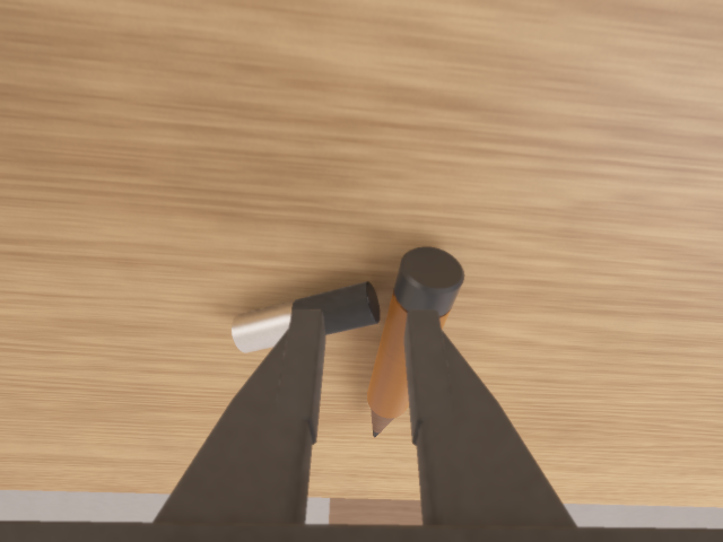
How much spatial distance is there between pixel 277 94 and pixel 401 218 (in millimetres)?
46

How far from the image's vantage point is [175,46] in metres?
0.08

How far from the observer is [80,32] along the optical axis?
0.251 feet

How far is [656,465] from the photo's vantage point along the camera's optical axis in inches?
10.60

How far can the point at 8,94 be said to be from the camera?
0.279ft

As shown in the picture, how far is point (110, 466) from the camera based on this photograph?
268 mm

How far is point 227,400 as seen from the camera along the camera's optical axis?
0.636ft

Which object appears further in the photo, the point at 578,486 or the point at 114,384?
the point at 578,486

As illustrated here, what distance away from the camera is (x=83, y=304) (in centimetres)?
13.8

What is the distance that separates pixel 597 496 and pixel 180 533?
1.253 ft

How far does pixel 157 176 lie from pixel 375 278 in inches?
2.75

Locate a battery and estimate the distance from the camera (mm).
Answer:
(333,304), 123 mm

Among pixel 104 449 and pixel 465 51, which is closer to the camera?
pixel 465 51

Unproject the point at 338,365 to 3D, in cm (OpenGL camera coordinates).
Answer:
(-1.0, -4.1, -16.9)

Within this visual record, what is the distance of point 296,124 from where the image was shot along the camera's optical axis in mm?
90

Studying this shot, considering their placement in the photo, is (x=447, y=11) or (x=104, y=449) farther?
(x=104, y=449)

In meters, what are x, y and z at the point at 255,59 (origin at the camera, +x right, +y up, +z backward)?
(-0.022, 0.044, -0.080)

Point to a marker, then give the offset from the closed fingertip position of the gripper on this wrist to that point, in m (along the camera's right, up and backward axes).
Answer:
(414,290), offset (0.014, 0.009, -0.005)

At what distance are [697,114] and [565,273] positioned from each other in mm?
54
